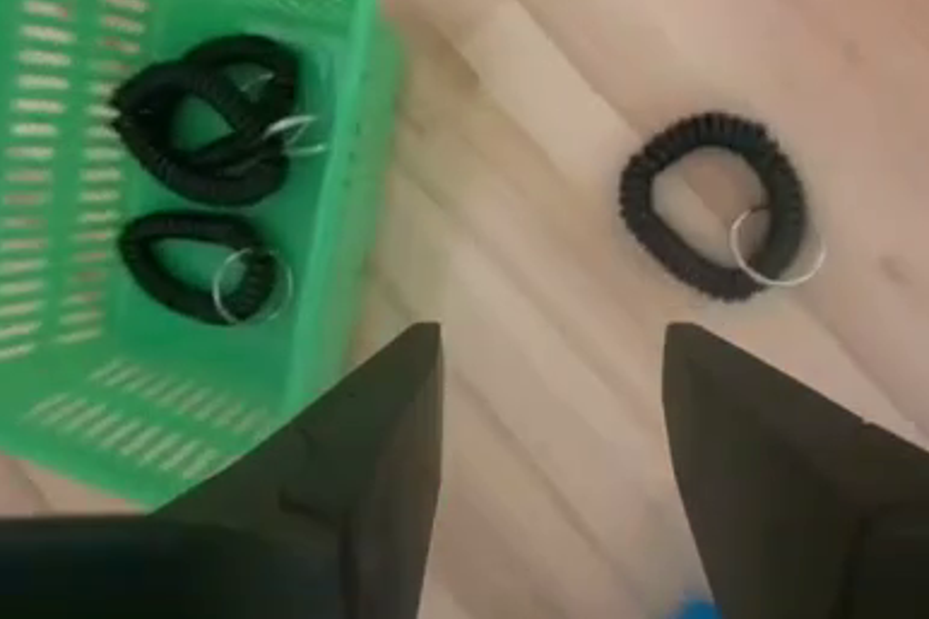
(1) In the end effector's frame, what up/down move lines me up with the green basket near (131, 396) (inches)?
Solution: The gripper should go 3.3 in down.
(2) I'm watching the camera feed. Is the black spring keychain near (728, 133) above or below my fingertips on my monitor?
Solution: In the photo, the black spring keychain near (728, 133) is above the fingertips.
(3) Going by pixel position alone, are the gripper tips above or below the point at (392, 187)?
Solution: In the image, the gripper tips are below the point at (392, 187).
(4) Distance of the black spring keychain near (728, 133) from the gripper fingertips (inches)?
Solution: approx 4.9 in
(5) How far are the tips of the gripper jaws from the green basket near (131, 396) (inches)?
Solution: I estimate 7.6 in.
